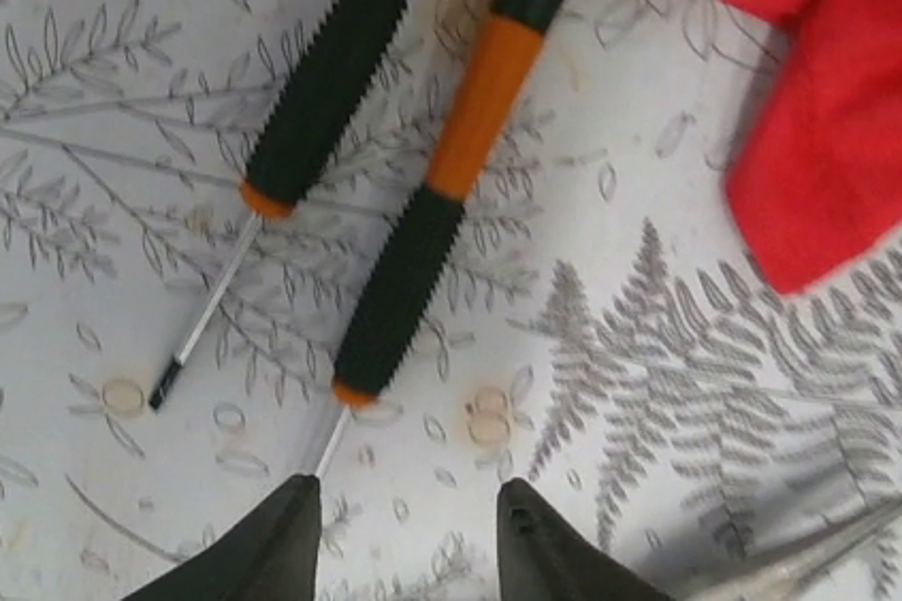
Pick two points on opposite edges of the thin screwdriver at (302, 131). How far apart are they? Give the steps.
Actual span ≈ 1.2 cm
Edge pixels: (272, 115), (333, 149)
Span in pixels = sqrt((333 - 272)^2 + (149 - 115)^2) = 70 px
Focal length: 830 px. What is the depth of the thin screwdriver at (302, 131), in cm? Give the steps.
Distance = focal length * actual span / span in pixels = 830 * 1.2 / 70 = 14.2 cm
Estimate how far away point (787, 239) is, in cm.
16.3
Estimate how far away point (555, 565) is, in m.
0.10
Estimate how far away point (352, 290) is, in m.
0.17
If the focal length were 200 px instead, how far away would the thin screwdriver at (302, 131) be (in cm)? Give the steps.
Distance = focal length * actual span / span in pixels = 200 * 1.2 / 70 = 3.4 cm
